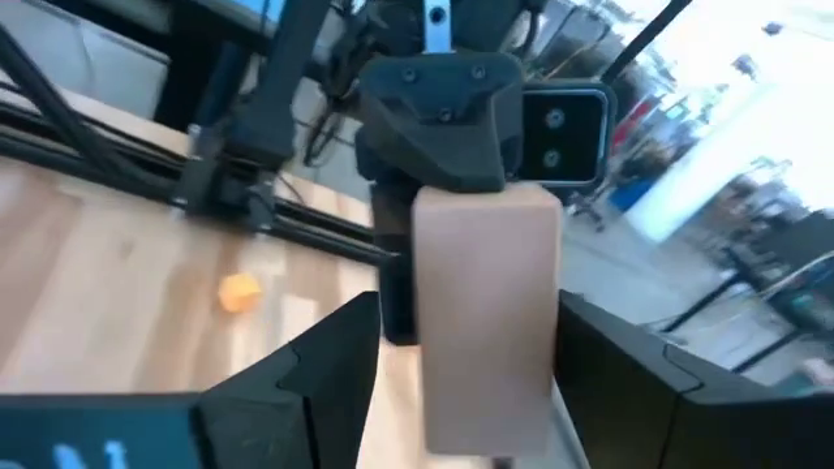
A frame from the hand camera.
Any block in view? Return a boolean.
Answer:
True
